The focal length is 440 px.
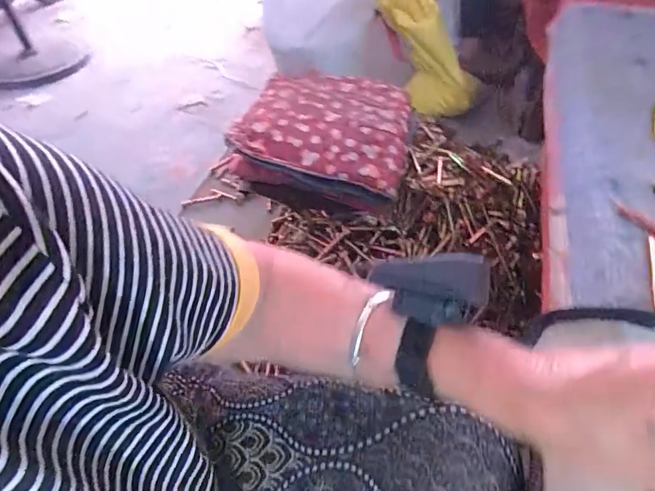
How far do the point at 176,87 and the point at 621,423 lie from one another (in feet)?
6.097

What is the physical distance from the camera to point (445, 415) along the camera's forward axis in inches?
12.51

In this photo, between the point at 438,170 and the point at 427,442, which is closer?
the point at 427,442

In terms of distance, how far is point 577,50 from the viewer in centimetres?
74.5

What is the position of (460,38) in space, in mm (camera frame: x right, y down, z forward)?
(468, -726, 1523)

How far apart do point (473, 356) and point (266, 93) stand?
809 mm

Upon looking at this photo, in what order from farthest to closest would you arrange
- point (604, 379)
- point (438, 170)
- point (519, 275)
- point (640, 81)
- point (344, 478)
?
point (438, 170) → point (519, 275) → point (640, 81) → point (344, 478) → point (604, 379)

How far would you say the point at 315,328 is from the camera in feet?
1.031

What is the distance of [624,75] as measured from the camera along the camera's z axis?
2.251 ft

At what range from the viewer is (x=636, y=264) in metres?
0.376

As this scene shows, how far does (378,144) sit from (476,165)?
0.255 m

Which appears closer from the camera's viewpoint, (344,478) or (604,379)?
(604,379)

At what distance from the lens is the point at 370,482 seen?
319 millimetres

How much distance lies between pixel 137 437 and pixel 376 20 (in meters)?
1.527

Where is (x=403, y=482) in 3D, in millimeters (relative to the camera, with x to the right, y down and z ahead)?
(55, 168, 311)

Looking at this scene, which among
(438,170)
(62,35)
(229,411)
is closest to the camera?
(229,411)

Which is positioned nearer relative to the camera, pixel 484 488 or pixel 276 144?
pixel 484 488

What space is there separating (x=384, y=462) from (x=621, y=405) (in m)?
0.172

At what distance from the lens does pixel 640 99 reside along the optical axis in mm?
666

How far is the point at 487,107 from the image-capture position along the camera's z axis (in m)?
1.336

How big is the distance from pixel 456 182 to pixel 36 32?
77.62 inches

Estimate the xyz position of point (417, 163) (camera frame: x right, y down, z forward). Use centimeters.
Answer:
(18.6, -16.9, 90.1)

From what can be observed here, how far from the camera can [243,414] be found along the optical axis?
372 millimetres
